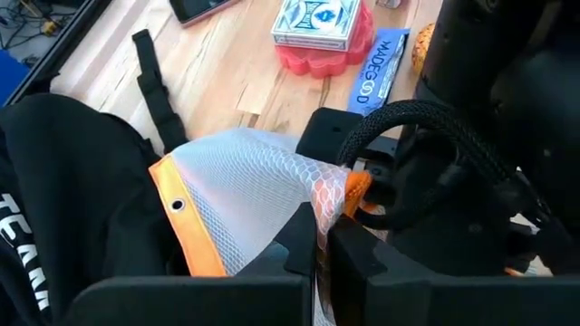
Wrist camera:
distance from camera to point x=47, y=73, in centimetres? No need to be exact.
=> 45
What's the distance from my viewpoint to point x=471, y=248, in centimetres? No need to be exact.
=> 13
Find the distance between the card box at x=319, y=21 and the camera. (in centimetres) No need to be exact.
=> 33
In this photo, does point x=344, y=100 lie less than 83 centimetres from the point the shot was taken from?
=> Yes.
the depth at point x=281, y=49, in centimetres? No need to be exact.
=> 35
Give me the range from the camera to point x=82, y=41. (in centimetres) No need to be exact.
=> 48
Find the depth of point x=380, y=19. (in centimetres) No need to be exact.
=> 37
